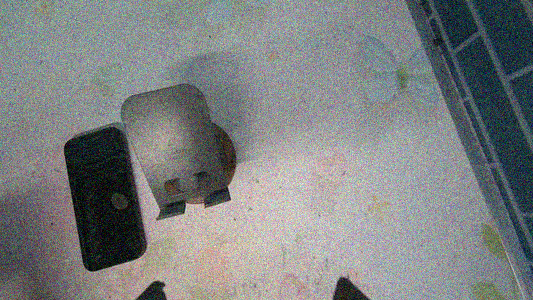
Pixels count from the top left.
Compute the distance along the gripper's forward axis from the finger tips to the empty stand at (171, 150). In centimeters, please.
In the gripper's forward direction, the gap from the tips to the empty stand at (171, 150) measures 10.7 cm.
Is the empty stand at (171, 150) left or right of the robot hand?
Relative to the end effector, the empty stand at (171, 150) falls on the left.
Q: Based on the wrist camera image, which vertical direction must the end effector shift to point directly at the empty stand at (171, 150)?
To line up on the empty stand at (171, 150), the camera view shows the gripper should go up.
